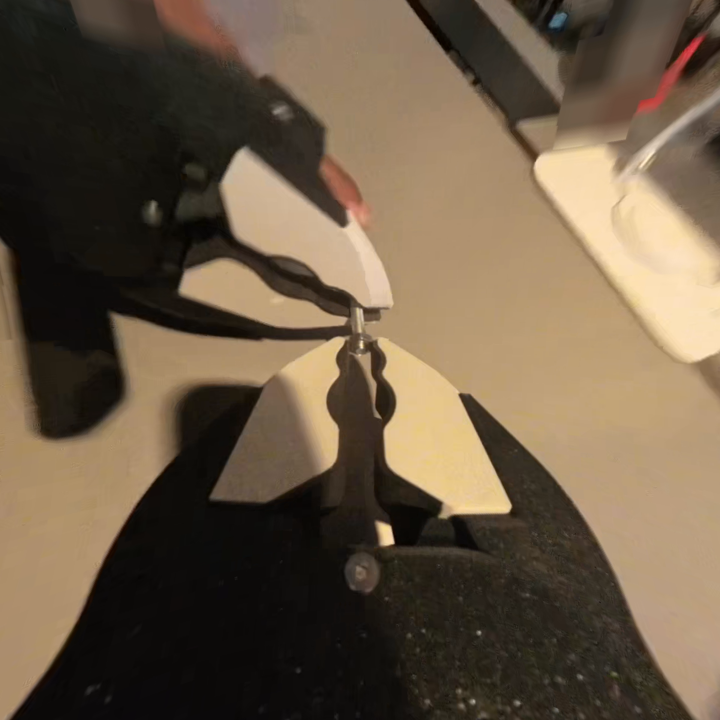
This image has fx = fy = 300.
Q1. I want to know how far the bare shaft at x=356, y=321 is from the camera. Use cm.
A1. 14.3 centimetres

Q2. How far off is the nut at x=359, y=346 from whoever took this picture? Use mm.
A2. 139 millimetres

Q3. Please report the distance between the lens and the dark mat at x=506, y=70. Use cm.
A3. 34.2 centimetres

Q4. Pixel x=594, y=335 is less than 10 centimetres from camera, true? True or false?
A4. false

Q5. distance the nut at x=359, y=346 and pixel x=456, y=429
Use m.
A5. 0.069 metres

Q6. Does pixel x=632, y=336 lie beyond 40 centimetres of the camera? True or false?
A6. false

